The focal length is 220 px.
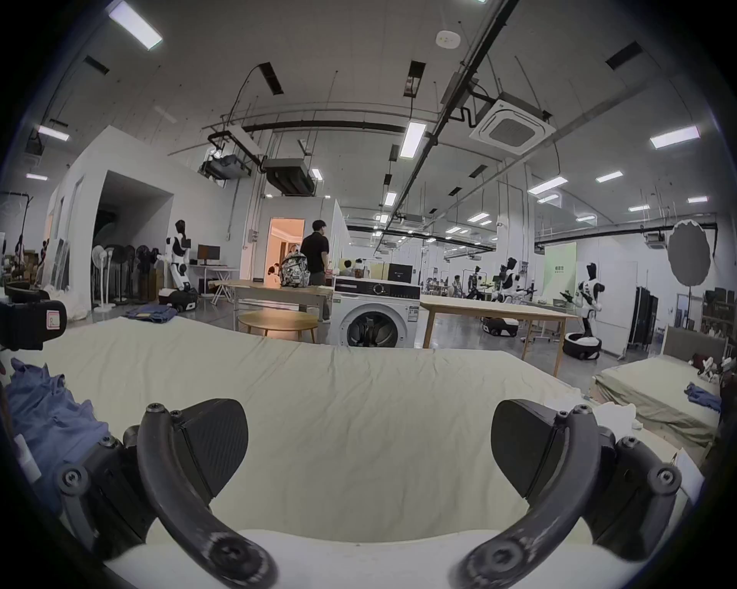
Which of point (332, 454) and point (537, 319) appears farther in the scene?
point (537, 319)

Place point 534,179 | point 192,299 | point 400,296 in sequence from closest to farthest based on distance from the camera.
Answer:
point 400,296 → point 192,299 → point 534,179

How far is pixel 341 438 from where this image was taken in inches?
14.23

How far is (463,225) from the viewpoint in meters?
7.504

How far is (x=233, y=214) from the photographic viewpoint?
5.233 metres

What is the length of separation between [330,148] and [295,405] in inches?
307.66

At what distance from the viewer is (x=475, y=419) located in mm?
429

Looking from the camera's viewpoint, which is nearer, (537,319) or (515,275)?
(537,319)

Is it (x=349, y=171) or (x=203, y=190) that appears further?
(x=349, y=171)

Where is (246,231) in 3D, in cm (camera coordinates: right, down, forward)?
(-346.0, -180.8, 543.4)

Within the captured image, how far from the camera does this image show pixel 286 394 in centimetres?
48.5

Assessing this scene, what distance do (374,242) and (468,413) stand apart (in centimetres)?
793.1

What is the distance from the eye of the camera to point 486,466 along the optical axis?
27.7cm

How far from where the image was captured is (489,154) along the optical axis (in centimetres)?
529.0

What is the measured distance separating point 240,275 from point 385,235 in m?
5.180

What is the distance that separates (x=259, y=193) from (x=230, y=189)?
3.010ft

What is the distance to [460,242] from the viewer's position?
23.797ft

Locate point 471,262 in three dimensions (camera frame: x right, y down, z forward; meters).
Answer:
(3.761, -1.178, 7.308)

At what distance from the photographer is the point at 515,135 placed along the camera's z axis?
86.20 inches

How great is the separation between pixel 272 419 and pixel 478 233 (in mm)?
8697

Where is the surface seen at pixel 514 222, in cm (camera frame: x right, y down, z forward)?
(451.8, -222.5, 554.0)

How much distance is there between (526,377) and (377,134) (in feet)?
22.716

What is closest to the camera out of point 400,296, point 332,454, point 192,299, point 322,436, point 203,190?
point 332,454
